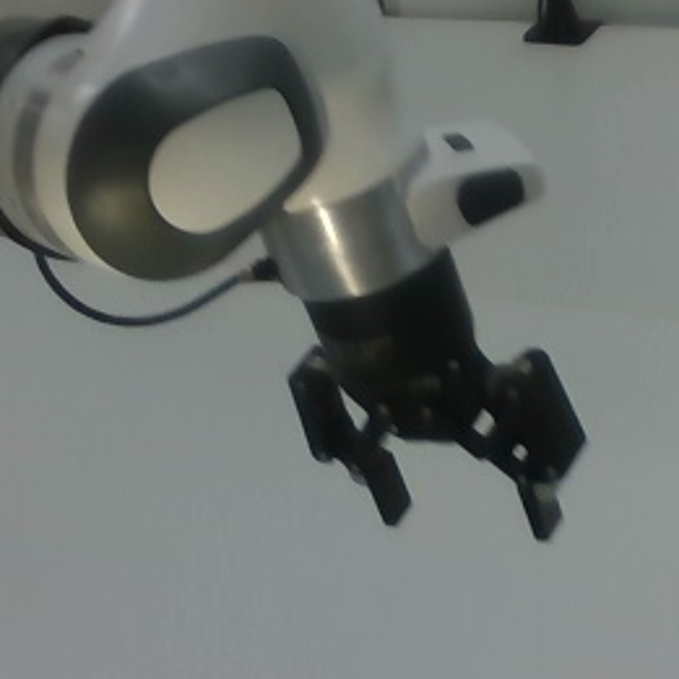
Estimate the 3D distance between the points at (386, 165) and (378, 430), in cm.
16.1
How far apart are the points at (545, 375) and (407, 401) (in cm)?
7.2
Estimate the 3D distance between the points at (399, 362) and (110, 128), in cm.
19.5
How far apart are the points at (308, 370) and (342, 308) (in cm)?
8.7
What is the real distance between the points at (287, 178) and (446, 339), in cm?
13.5
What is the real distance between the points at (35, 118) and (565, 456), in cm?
29.8
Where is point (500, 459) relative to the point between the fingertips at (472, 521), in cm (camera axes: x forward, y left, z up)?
-5.8, -0.9, 3.6
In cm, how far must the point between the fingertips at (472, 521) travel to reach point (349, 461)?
7.1
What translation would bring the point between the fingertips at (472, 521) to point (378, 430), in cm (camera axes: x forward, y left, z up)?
-3.5, 5.0, 4.9
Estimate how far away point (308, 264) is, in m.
0.702
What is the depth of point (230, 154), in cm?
61.9
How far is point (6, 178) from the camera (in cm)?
64.6
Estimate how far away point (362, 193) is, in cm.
68.1
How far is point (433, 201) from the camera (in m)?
0.697
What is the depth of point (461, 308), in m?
0.743
